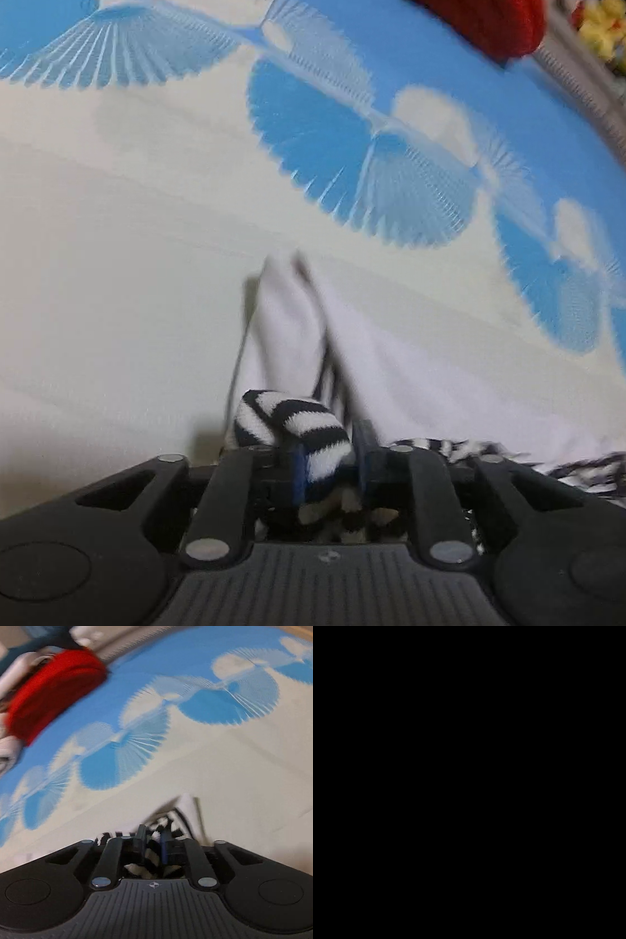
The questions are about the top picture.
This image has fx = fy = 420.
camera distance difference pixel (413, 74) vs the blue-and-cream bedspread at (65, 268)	260 mm
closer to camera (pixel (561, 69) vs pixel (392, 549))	Pixel (392, 549)
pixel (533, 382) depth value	364 mm
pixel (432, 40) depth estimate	544 mm
